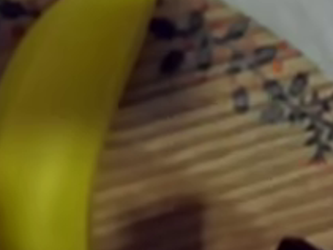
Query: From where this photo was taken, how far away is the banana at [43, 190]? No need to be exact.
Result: 0.15 m
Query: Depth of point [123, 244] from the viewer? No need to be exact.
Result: 0.18 m
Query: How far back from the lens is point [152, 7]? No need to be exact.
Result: 0.17 m
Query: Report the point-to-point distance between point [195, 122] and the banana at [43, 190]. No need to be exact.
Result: 0.05 m
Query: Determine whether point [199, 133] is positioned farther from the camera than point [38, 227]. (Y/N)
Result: Y
